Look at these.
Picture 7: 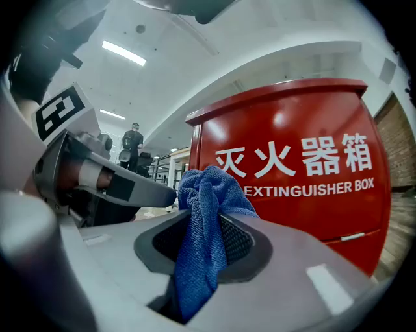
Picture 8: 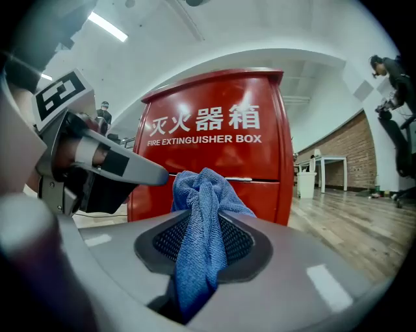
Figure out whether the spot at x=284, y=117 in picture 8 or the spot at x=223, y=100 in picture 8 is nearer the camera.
spot at x=284, y=117 in picture 8
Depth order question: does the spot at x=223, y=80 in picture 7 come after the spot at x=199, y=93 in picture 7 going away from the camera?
No
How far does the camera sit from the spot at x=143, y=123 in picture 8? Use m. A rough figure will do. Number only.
0.2
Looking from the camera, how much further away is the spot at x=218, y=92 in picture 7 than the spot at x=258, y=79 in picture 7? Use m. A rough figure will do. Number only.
0.7
